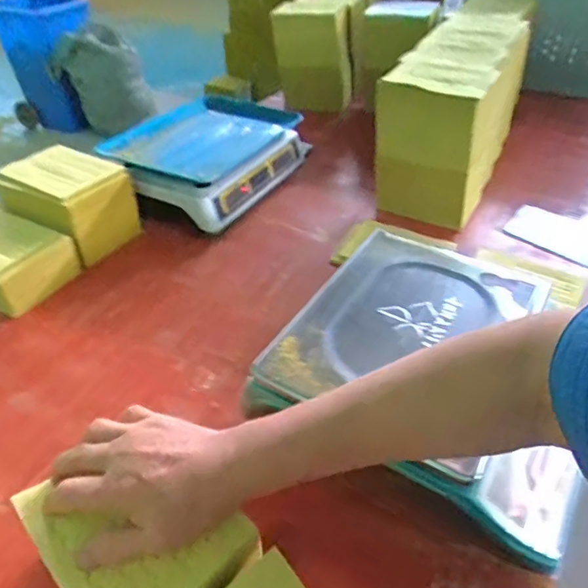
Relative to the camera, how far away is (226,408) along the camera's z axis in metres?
0.573

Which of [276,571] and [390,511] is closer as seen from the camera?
[276,571]

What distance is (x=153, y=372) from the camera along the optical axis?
0.605 metres

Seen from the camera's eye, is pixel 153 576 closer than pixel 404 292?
Yes

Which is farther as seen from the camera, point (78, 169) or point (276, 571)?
point (78, 169)

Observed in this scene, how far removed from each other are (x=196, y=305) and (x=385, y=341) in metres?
0.304

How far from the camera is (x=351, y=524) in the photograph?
46.5cm

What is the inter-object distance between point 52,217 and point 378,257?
47.0cm

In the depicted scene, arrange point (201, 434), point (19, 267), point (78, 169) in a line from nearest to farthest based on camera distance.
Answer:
point (201, 434), point (19, 267), point (78, 169)

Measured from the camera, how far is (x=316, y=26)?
1088mm

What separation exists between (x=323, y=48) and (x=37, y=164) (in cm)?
67.4

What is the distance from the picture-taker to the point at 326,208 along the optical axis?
2.847ft

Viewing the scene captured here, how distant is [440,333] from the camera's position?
52.0cm

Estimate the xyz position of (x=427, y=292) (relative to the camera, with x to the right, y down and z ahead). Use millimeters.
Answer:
(155, -1, 565)

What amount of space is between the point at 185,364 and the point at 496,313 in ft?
1.228

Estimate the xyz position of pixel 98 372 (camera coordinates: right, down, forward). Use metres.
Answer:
(-0.238, 0.095, 0.604)

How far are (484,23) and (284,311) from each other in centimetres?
78.0

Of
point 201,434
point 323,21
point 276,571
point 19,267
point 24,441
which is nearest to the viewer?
point 276,571

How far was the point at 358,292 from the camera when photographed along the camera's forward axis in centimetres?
57.5

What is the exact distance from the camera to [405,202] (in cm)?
87.1

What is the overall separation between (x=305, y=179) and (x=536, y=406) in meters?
0.744

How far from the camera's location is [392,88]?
0.760 meters

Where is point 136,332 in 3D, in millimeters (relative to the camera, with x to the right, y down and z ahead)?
(-208, 51, 658)
